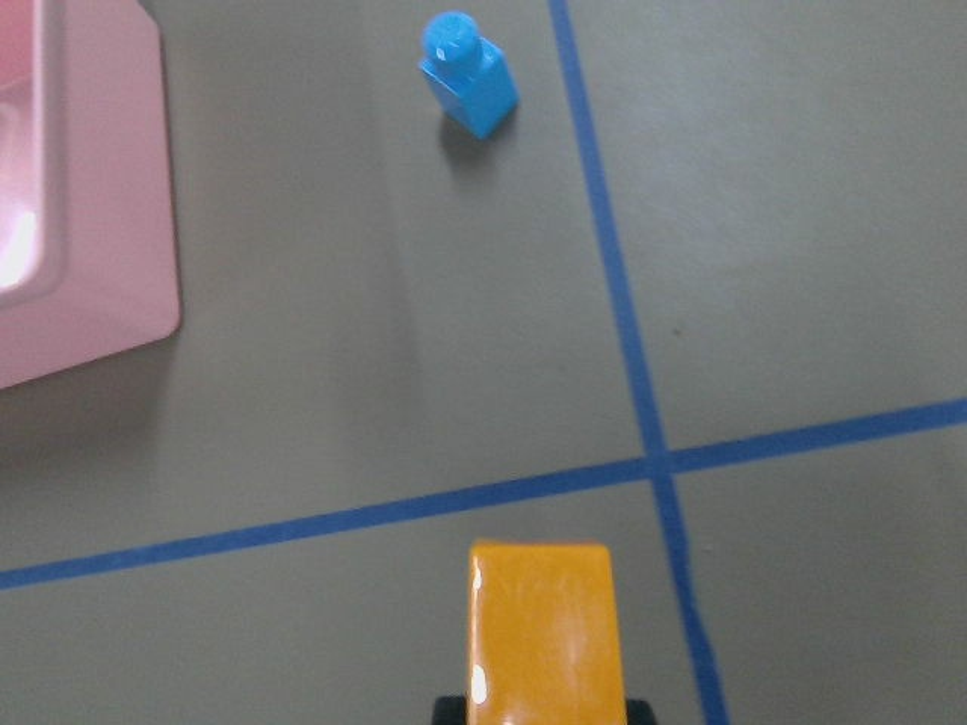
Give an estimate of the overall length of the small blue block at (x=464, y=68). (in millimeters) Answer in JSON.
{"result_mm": 59}
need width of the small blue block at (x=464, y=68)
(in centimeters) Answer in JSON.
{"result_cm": 3.8}
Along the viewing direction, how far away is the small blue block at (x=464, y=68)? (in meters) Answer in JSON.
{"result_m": 0.333}
